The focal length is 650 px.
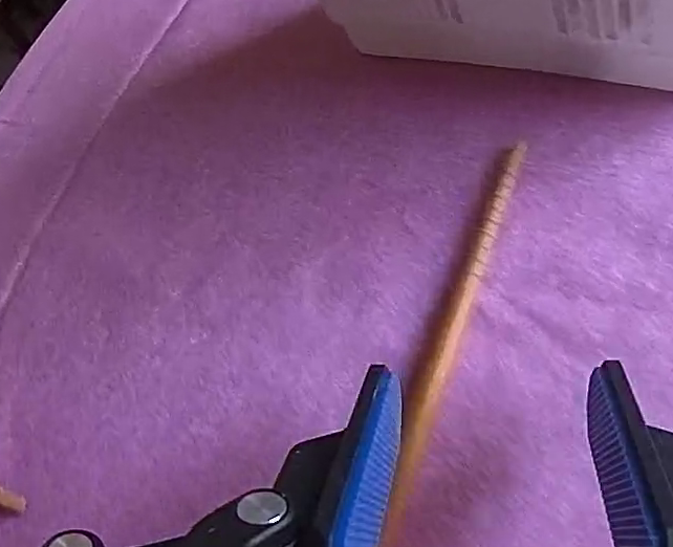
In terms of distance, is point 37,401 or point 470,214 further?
point 37,401

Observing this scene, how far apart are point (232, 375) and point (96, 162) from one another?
0.125 m

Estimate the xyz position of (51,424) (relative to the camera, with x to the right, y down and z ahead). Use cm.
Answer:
(-9.9, 5.1, 20.1)

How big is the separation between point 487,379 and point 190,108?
158 millimetres

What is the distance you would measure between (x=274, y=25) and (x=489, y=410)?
17.5cm

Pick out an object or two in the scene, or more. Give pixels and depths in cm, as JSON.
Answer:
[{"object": "pink tablecloth", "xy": [176, 274], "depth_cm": 20.4}]

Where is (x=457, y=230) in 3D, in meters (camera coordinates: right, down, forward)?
(0.032, -0.012, 0.169)

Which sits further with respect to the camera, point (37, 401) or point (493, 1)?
point (37, 401)

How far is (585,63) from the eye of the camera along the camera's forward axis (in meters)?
0.165

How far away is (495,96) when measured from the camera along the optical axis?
7.24 inches

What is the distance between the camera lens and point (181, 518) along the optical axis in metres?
0.166

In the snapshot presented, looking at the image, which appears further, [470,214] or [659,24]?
[470,214]

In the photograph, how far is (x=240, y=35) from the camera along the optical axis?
25.1 cm

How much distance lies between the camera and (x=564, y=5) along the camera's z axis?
0.483 feet

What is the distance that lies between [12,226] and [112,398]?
0.379 ft

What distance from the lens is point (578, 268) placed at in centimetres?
14.9

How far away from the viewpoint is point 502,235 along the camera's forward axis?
163 mm

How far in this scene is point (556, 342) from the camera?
0.473ft
